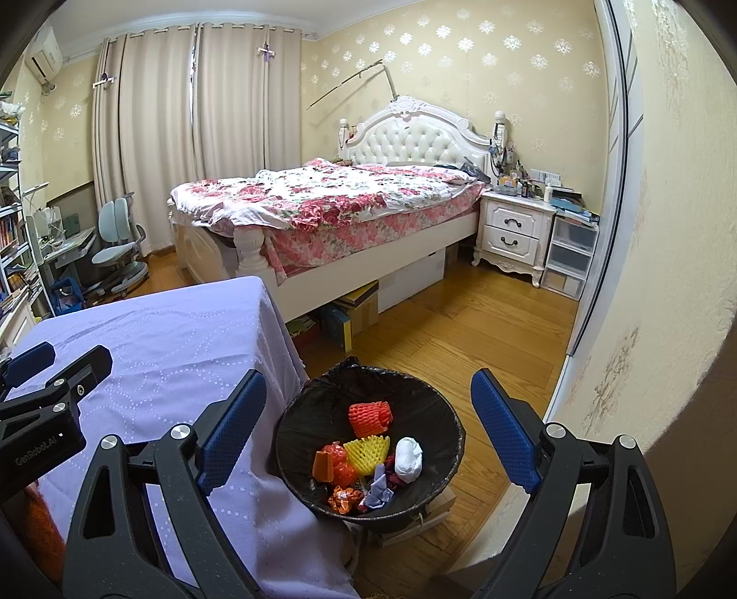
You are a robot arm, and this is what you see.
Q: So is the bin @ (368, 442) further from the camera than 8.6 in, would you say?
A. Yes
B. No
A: A.
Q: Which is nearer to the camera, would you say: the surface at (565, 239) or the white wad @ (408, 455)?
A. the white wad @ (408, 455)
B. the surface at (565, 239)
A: A.
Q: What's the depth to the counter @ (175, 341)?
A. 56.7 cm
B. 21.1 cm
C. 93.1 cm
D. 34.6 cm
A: D.
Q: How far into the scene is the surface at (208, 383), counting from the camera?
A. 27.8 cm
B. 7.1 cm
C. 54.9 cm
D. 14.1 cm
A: A.
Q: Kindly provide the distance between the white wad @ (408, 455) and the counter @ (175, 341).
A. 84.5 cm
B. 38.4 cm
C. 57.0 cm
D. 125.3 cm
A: B.
